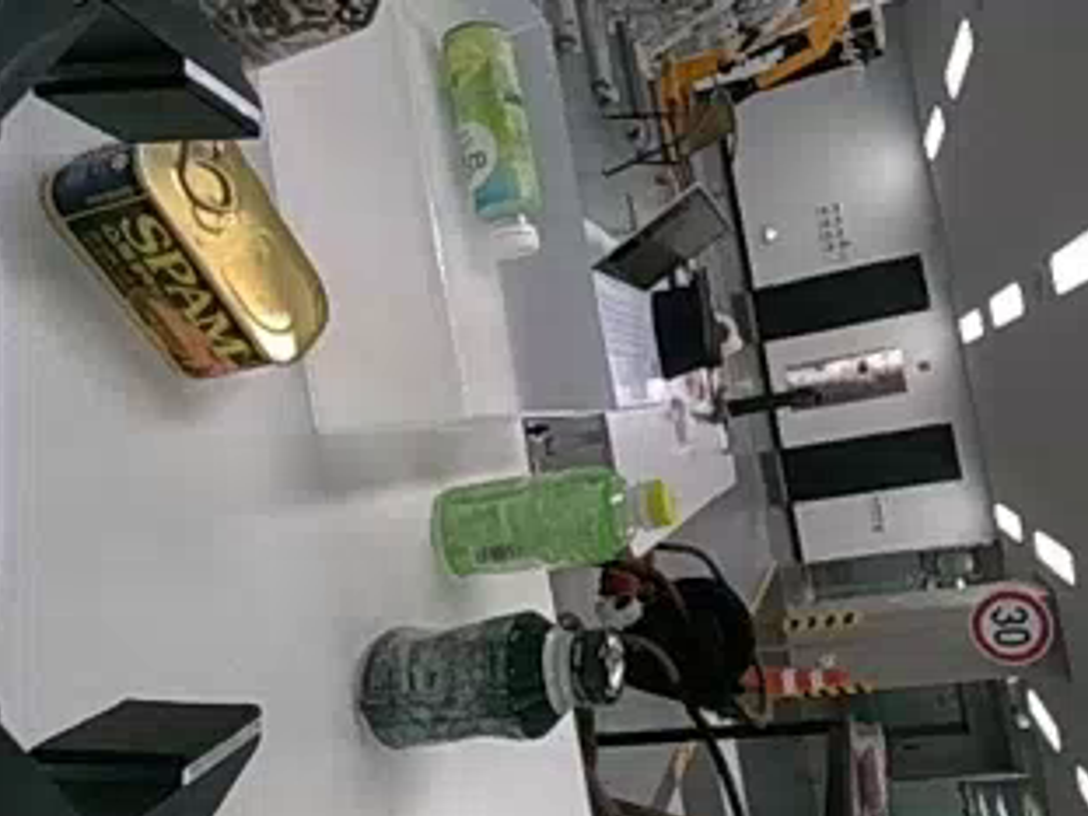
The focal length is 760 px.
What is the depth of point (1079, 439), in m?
5.404
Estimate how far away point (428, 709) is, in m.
0.383
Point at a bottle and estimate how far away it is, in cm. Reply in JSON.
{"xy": [554, 520], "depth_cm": 47.9}
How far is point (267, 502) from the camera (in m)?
0.361
